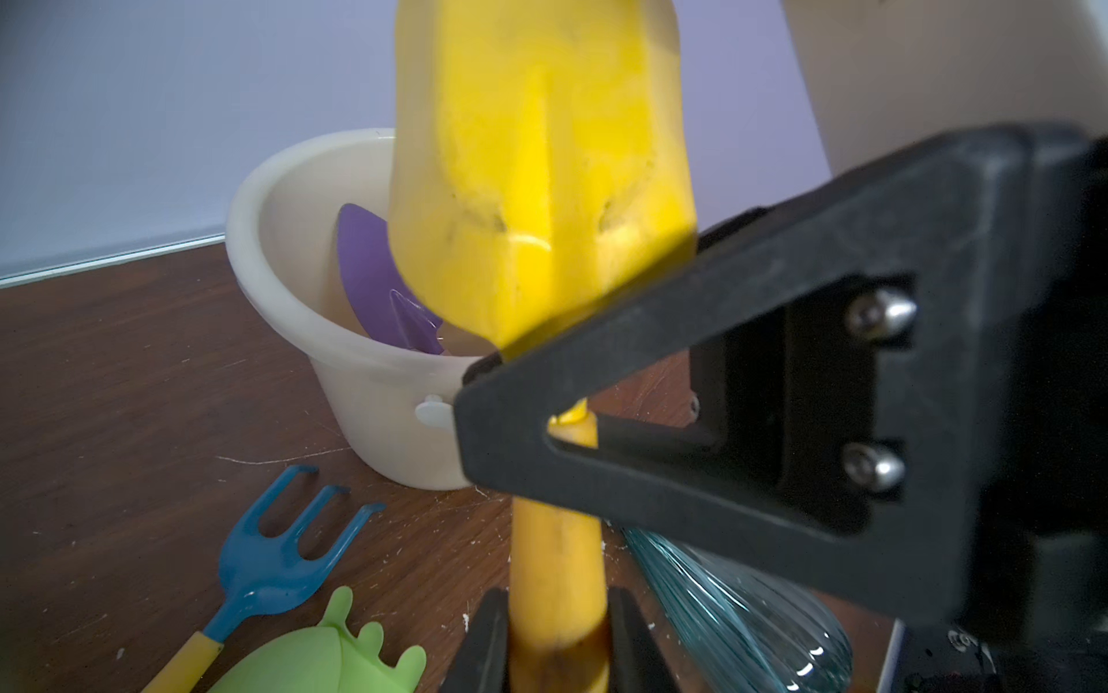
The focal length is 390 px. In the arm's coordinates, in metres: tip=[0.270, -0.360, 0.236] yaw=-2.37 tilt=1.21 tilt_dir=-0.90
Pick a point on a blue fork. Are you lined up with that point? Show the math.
Blue fork: at (270, 563)
Going straight down, the gripper lands at: (554, 593)
Offset right in the picture ~ -0.135 m
Offset up in the picture ~ 0.055 m
Picture right, in the arm's axes = (cos(yaw), sin(yaw)) = (cos(-2.37), sin(-2.37)) = (-0.717, -0.697)
Picture up, in the arm's axes = (-sin(yaw), cos(yaw)) = (0.697, -0.717)
Move = offset right * picture right + offset up * picture up = -0.135 * (-0.717, -0.697) + 0.055 * (0.697, -0.717) = (0.135, 0.055) m
Goal = tip + move = (0.270, -0.360) + (0.135, 0.055) = (0.405, -0.305) m
Length of the move = sqrt(0.135**2 + 0.055**2) = 0.146 m
Lined up (within 0.02 m)? 0.146 >= 0.02, so no
